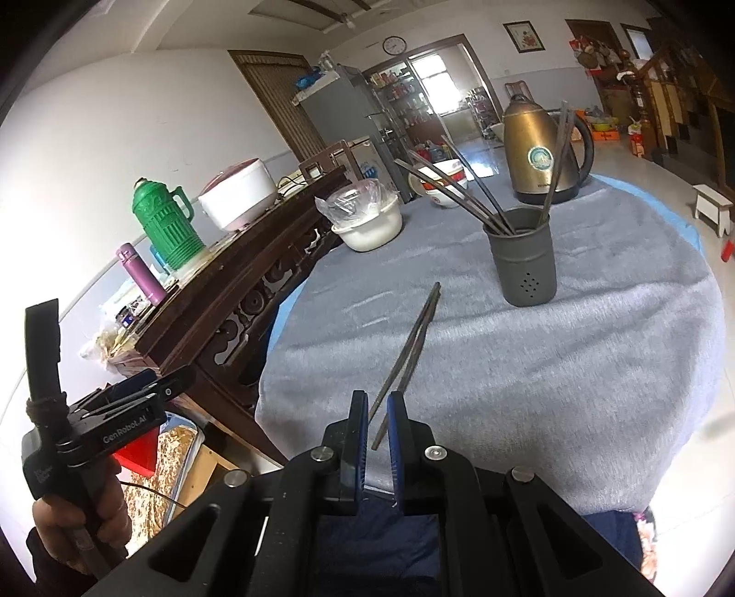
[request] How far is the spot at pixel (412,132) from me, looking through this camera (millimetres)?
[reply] 3694 millimetres
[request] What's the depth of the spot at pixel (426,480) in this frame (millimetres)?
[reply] 72 millimetres
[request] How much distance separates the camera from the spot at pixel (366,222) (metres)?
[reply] 0.596 metres
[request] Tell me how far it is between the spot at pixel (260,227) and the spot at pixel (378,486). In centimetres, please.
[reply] 64.5 centimetres
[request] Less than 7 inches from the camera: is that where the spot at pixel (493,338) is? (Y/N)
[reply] N
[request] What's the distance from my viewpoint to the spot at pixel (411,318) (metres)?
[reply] 0.398 metres
